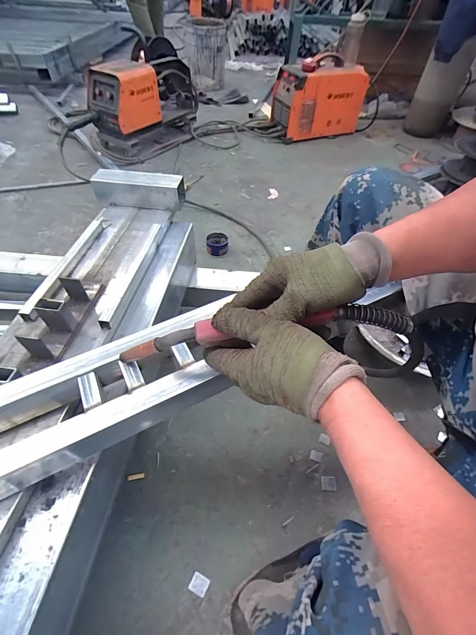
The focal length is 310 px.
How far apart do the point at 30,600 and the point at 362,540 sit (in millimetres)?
326

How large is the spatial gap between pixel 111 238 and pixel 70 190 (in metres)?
0.800

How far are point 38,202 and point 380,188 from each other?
124.4 centimetres

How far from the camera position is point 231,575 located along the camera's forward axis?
1.763ft

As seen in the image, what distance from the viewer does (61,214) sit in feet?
3.745

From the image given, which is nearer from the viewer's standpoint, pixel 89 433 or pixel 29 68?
pixel 89 433

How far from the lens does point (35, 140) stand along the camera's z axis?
1.497 m

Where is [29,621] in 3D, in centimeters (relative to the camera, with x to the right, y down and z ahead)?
(-19.9, 29.1, 29.3)

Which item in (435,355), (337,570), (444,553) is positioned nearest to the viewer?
(444,553)

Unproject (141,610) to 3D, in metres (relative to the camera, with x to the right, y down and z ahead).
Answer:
(-0.161, 0.487, 0.509)

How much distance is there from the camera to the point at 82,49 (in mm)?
2106

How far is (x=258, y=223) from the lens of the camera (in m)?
1.204

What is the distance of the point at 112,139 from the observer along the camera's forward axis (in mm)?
1407

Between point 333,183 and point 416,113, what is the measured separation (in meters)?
0.838

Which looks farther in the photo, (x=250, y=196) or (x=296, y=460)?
(x=250, y=196)

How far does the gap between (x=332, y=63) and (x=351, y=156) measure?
1.452 ft

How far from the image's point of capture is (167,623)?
1.644 ft

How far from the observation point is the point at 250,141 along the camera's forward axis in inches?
65.30

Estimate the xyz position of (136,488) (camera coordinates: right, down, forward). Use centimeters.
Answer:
(-20.3, 34.2, 61.4)

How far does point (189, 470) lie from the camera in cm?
64.2

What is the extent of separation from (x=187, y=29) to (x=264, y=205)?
1358 mm

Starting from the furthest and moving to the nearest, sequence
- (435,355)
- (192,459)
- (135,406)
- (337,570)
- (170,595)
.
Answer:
(192,459) > (170,595) > (435,355) > (135,406) > (337,570)
